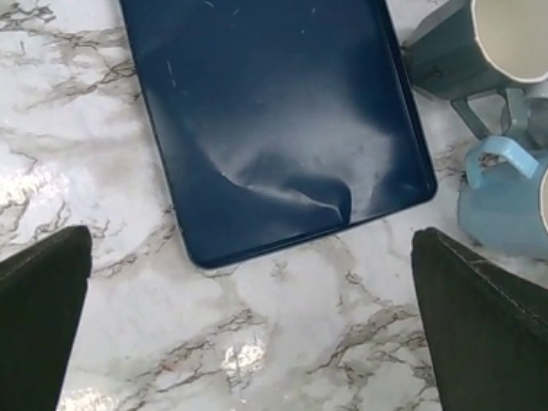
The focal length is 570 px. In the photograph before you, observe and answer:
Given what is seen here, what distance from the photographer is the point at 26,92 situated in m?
0.390

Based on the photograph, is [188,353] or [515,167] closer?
[515,167]

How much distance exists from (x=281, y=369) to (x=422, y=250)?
0.318 metres

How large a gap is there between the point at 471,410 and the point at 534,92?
1.227 feet

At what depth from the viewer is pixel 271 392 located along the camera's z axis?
0.434 meters

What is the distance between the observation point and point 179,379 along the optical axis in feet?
1.356

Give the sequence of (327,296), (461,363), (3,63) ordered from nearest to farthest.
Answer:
(461,363)
(3,63)
(327,296)

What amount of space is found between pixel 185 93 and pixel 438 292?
329 mm

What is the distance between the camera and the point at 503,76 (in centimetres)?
37.8

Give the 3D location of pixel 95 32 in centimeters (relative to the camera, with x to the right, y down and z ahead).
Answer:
(-13.0, -12.6, 40.5)

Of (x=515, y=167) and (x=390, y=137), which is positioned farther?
(x=390, y=137)

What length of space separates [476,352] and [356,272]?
35.6 centimetres

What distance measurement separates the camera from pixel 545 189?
42.6 cm

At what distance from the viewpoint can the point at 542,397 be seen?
79mm

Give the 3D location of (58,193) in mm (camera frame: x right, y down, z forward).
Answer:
(-149, -8, 394)

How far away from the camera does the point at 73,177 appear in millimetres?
397

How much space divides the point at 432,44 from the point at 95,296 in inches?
12.02

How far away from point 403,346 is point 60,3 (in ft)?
1.222

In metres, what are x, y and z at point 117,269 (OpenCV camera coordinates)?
(-0.110, 0.044, 0.404)

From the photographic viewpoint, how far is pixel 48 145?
393mm

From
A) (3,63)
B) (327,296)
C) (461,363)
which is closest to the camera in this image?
(461,363)

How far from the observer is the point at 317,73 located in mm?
455

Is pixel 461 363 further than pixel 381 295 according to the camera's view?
No
